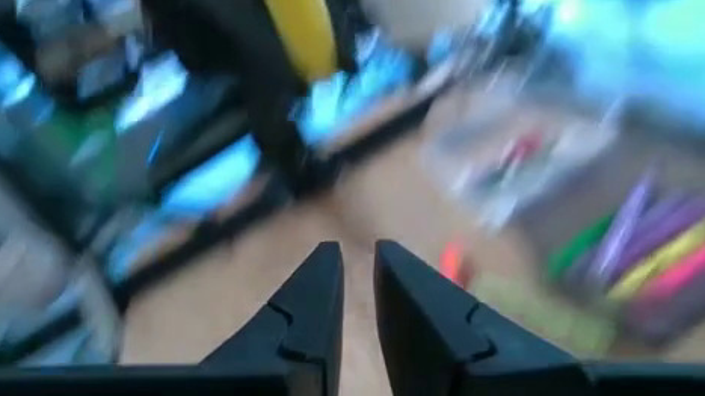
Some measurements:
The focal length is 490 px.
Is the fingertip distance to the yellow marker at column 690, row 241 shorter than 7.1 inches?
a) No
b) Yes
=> a
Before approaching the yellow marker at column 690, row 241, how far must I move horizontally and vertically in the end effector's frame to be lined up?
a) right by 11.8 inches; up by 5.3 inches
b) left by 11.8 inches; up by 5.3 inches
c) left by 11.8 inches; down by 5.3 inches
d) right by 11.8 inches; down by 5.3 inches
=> d
